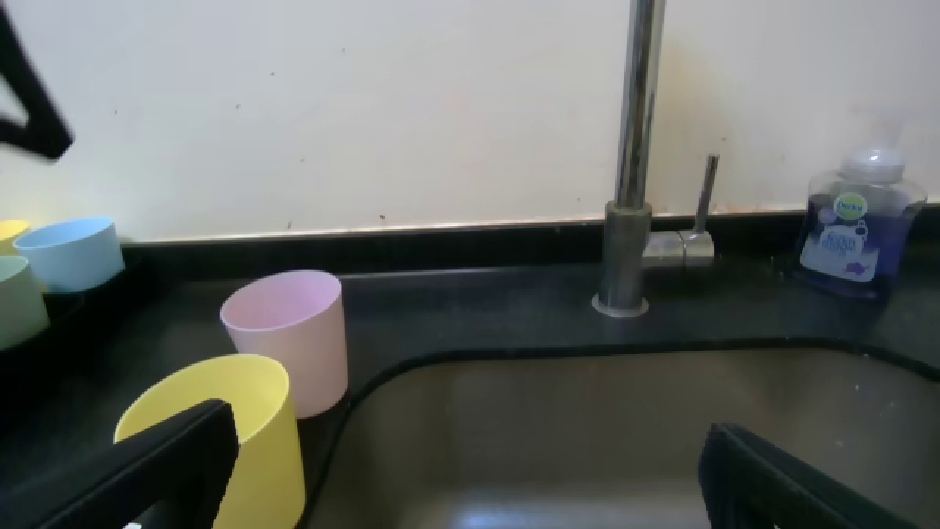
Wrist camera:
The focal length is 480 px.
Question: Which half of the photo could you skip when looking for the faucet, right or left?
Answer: Left

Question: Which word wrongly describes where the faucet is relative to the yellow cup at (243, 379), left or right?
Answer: Left

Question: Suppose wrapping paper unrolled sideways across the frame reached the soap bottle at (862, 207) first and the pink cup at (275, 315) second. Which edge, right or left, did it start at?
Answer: Right

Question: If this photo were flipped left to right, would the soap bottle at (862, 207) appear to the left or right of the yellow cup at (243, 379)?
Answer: Left

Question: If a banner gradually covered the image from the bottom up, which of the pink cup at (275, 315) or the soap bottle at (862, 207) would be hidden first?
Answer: The pink cup

